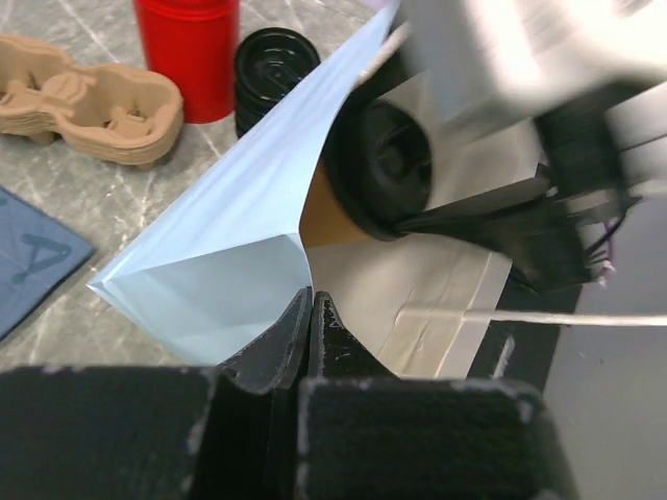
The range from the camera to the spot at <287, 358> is 86mm.
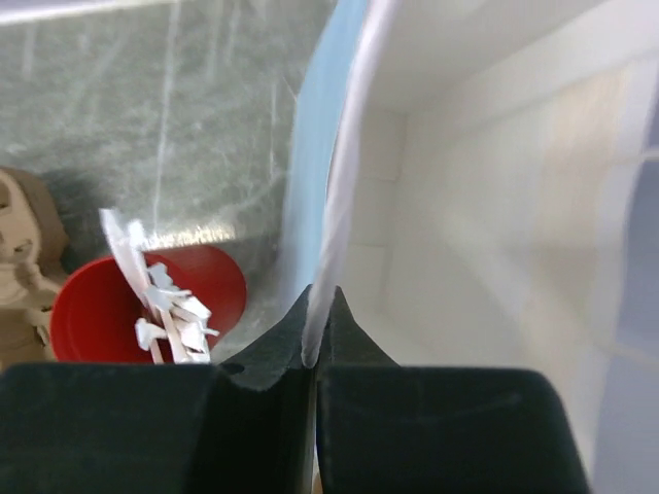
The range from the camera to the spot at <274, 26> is 418mm.
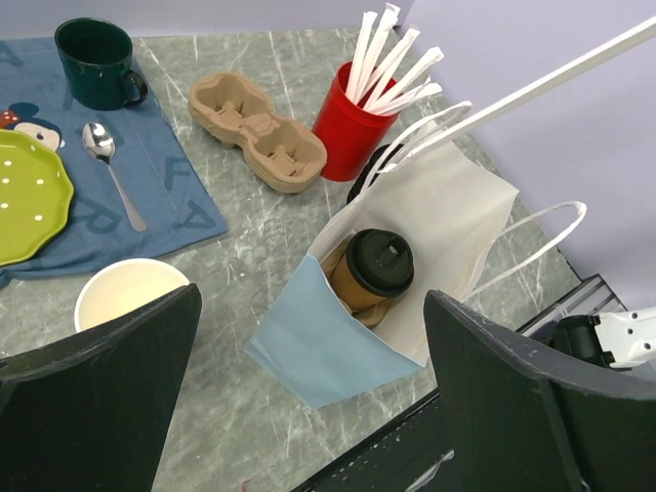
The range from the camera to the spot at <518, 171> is 846mm.
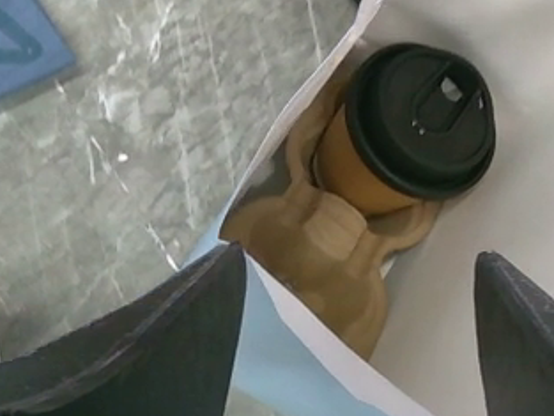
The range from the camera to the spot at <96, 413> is 81mm.
